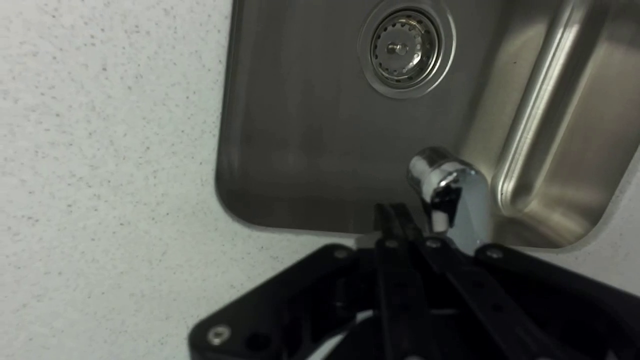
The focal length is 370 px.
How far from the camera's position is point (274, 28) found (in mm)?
372

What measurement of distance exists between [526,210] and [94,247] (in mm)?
465

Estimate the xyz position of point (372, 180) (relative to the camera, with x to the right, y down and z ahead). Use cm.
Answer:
(6.4, 0.0, 45.4)

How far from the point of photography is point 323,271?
0.364ft

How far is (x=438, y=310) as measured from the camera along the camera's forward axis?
0.326 ft

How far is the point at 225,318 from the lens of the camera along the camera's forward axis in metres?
0.091

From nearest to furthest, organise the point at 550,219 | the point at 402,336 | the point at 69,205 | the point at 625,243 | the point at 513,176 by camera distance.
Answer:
the point at 402,336 → the point at 69,205 → the point at 625,243 → the point at 550,219 → the point at 513,176

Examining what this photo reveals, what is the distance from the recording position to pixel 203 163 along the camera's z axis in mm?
260

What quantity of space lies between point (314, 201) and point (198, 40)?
9.30 inches

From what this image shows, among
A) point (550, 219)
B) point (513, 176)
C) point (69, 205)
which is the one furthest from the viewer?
point (513, 176)

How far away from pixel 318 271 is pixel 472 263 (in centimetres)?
5.2

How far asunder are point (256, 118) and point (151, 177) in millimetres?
167

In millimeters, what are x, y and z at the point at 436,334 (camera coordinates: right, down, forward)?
(27, 35, 84)

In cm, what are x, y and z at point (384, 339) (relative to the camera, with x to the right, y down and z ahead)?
(1.3, 3.3, 7.6)

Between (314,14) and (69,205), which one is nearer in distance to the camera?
(69,205)

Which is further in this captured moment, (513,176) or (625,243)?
(513,176)

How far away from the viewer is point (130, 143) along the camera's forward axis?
9.60 inches

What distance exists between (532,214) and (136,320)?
0.442m

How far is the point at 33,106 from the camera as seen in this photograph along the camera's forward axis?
22.3 cm

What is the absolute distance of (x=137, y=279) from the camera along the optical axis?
0.286m

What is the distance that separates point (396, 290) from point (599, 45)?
0.458 metres

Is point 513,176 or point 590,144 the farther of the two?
point 513,176

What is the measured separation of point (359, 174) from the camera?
1.475ft
